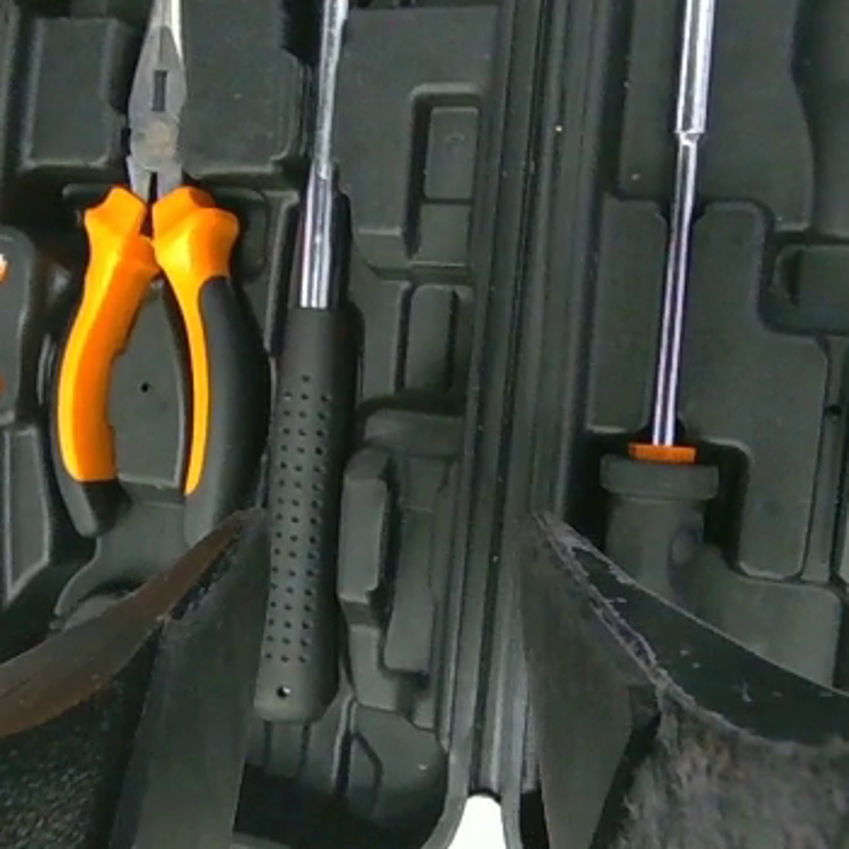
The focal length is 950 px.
Splitting the image down the middle, would the left piece hold more or less of the thin shiny steel shaft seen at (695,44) than the right piece?
less

To tow the thin shiny steel shaft toward the nearer side edge of the picture, do you pull it right?
yes

